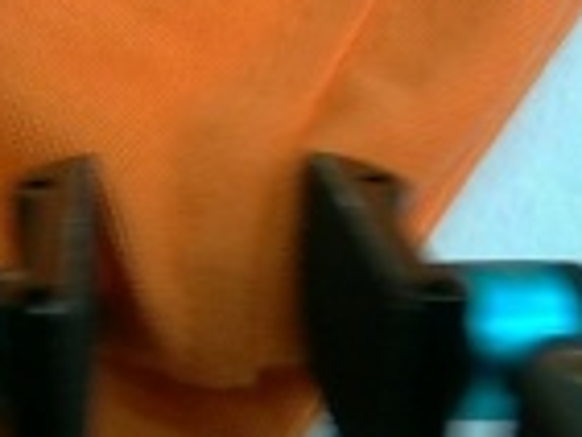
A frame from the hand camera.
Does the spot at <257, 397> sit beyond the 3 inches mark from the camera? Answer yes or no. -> yes
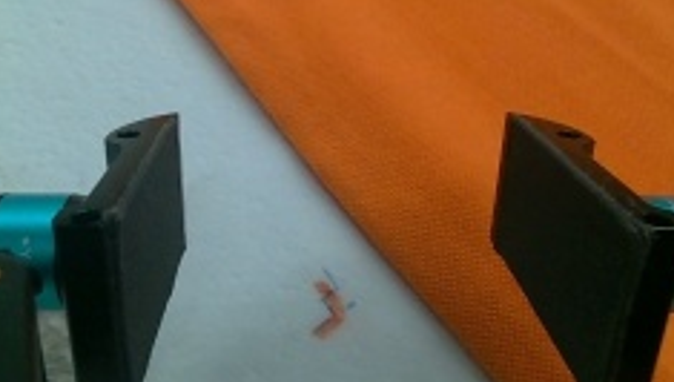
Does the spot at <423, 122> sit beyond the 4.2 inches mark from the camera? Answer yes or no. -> yes
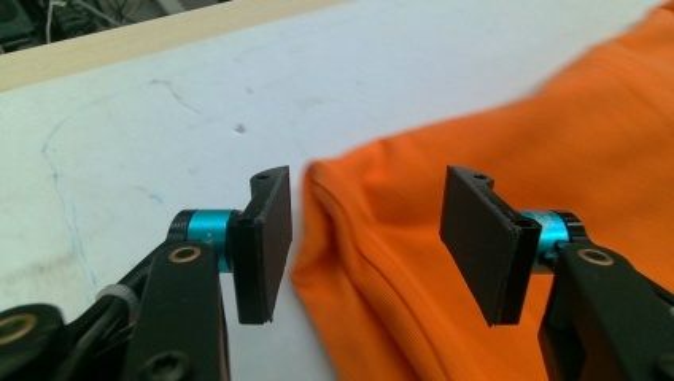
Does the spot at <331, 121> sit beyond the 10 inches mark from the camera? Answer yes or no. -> no
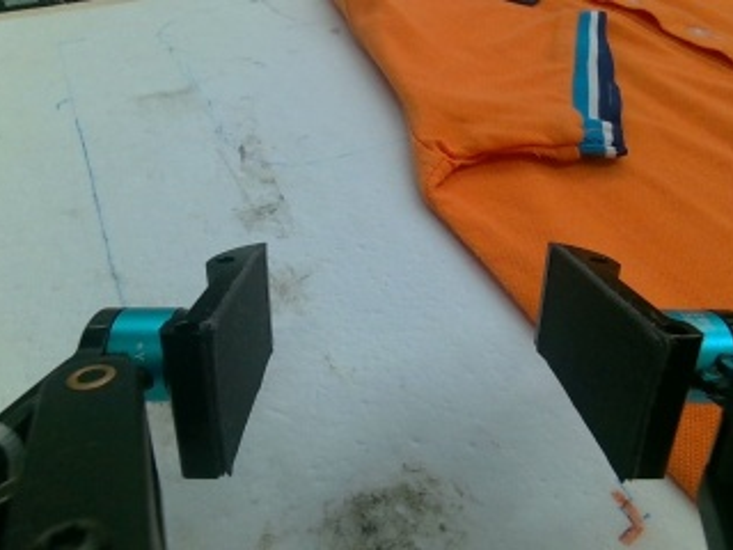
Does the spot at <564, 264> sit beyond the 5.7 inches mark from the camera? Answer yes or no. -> no
